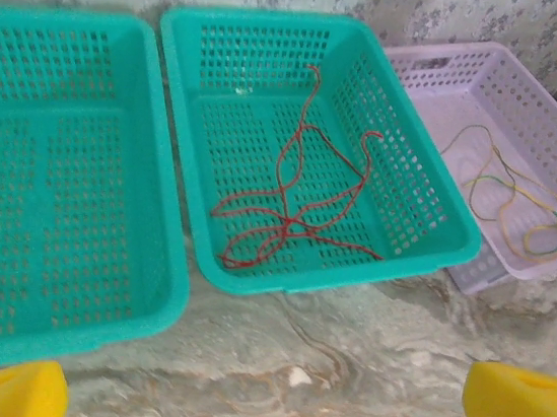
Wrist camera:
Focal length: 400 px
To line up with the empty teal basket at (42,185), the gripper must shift left.
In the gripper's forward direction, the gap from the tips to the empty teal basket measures 32.9 cm.
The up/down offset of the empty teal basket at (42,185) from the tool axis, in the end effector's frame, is 6.1 cm down.
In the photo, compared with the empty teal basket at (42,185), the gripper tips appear lower.
